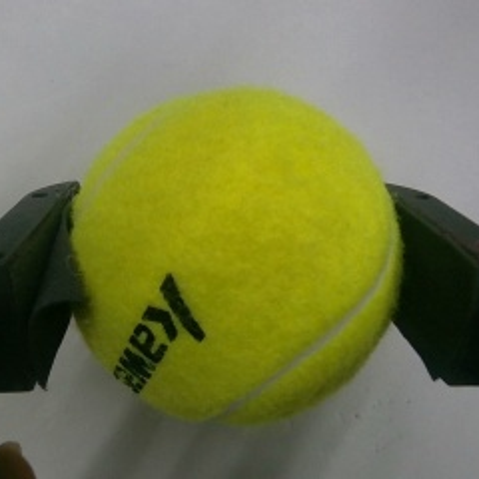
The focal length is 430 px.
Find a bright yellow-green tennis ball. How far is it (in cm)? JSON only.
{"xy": [236, 232], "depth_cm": 5.6}
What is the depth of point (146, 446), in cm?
11.3
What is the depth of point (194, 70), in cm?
13.6
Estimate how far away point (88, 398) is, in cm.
11.5
